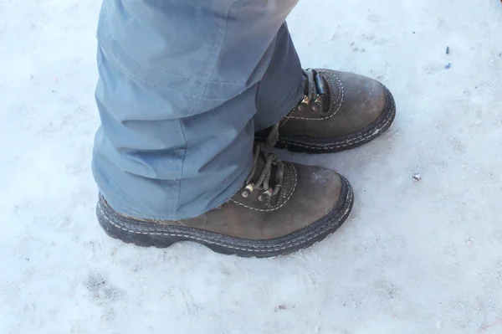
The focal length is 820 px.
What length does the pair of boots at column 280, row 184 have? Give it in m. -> 0.349 m.
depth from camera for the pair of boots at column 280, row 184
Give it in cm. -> 97.3 cm.
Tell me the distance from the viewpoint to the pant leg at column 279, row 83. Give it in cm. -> 95.1 cm.
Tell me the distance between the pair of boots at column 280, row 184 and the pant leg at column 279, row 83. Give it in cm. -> 12.0 cm.
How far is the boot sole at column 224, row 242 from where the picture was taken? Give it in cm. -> 97.5 cm.
